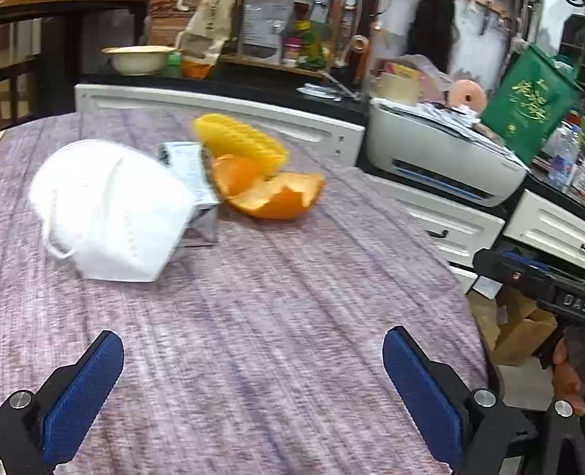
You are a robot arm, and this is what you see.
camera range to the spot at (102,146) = 7.1in.
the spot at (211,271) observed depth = 9.7in.
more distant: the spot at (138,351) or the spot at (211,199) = The spot at (211,199).
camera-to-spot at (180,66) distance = 28.6in.
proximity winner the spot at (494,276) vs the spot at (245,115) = The spot at (494,276).
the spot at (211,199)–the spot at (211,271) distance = 2.2in.
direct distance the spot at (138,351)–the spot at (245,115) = 24.8in.
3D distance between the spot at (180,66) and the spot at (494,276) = 32.6in.
